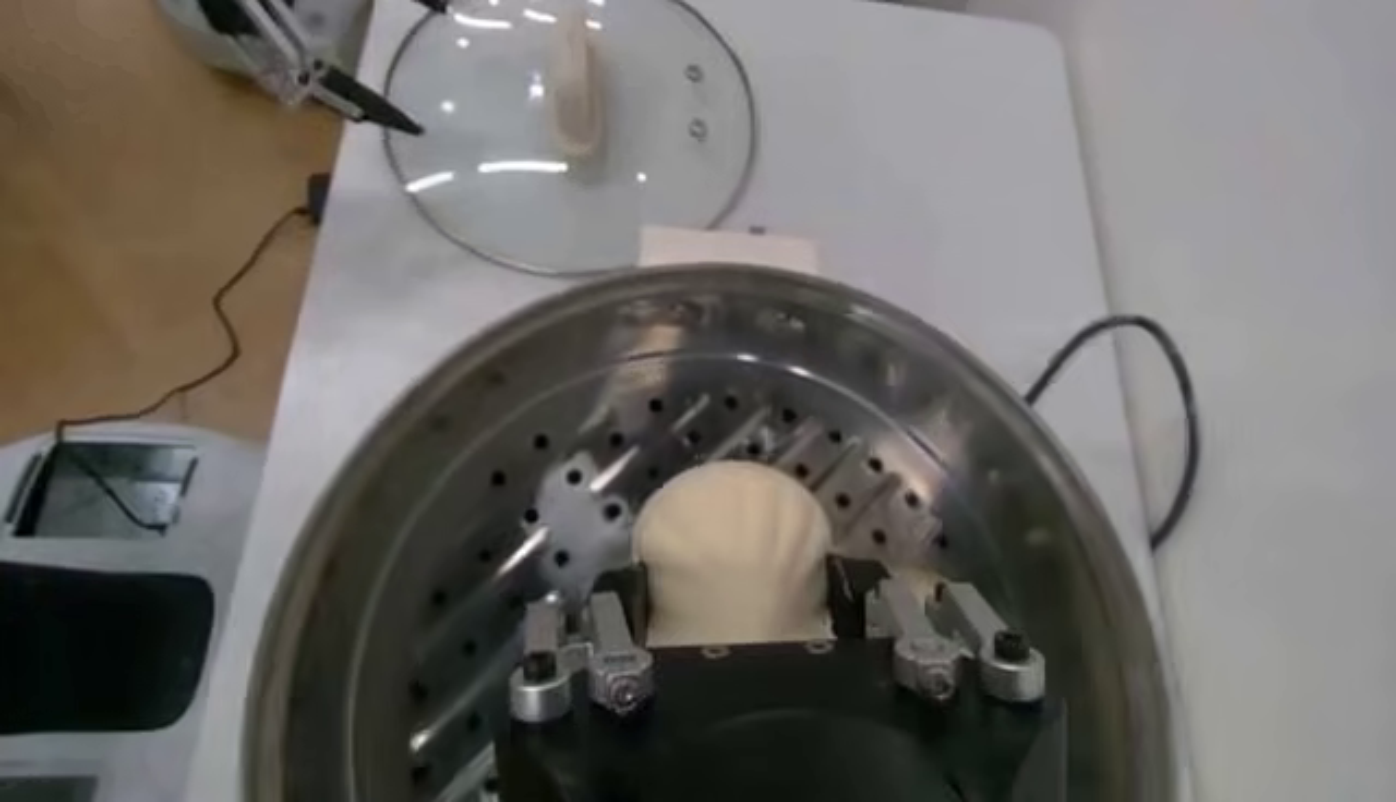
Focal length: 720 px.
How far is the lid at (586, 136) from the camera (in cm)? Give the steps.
Actual size ≈ 27.0 cm
Edge pixels: (387, 136), (753, 136)
Size in pixels = 753 - 387 = 366 px
Distance = focal length · actual size / size in pixels = 720 · 27.0 / 366 = 53.1 cm
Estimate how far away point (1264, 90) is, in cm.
43.6
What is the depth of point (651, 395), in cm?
33.1
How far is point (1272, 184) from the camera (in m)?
0.425
